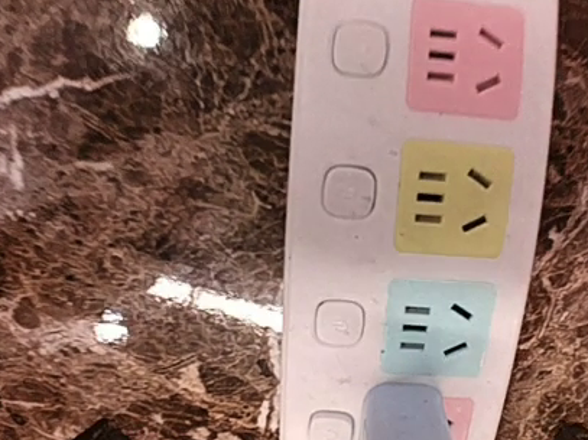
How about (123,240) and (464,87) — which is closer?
(464,87)

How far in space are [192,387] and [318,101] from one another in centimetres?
13.1

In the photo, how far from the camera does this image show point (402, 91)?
136 millimetres

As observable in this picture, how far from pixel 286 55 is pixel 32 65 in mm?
108

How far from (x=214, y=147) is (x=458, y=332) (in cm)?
10.6

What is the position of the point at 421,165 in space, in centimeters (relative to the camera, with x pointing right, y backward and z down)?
(3.7, -13.9, -1.6)

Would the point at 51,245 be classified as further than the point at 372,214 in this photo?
Yes

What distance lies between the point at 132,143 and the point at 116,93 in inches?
0.81

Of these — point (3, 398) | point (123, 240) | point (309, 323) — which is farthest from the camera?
point (3, 398)

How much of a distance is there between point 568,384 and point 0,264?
25.6cm

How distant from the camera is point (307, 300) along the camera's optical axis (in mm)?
153

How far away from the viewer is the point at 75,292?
0.199m

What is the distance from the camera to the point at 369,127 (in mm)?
139

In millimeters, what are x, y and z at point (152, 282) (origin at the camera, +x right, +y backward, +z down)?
(-57, -192, 25)

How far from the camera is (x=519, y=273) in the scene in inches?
5.57

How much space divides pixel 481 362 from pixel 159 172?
5.24 inches

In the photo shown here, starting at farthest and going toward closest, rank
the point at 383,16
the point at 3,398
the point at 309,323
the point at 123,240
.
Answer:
the point at 3,398 > the point at 123,240 > the point at 309,323 > the point at 383,16

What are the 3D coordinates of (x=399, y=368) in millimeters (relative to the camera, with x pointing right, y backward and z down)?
(34, -154, 49)

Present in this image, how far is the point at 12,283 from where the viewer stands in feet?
0.670

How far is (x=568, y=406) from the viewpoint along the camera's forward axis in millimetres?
179

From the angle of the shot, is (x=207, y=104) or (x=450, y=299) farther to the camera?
(x=207, y=104)

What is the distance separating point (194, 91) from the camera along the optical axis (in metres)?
0.174

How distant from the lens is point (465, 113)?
134 millimetres
